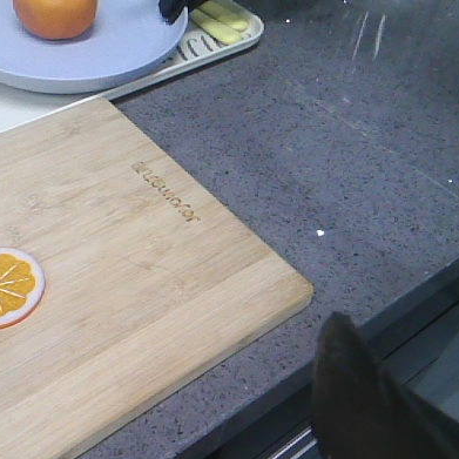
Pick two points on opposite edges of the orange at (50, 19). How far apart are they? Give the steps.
Real span ≈ 6.4 cm
Edge pixels: (19, 19), (93, 19)
Span in pixels = 93 − 19 = 74 px
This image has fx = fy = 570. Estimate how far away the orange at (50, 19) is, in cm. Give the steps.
Distance = focal length × real span / span in pixels = 570 × 6.4 / 74 = 49.3 cm
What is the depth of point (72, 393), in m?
0.300
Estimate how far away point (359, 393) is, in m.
0.091
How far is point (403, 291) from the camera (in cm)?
35.5
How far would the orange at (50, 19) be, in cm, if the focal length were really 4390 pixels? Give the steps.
Distance = focal length × real span / span in pixels = 4390 × 6.4 / 74 = 379.7 cm
